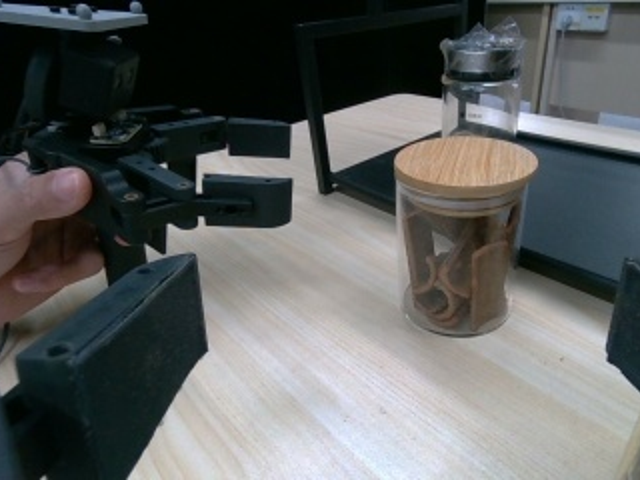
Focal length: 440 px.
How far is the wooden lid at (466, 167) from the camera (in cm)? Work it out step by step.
True size ~ 6.4 cm
Endpoints: (395, 167), (537, 167)
Size in the image = 537 - 395 = 142 px
Depth = focal length * true size / size in the image = 440 * 6.4 / 142 = 19.8 cm
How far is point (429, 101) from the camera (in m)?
0.654
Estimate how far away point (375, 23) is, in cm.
36.4
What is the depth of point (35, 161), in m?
0.201
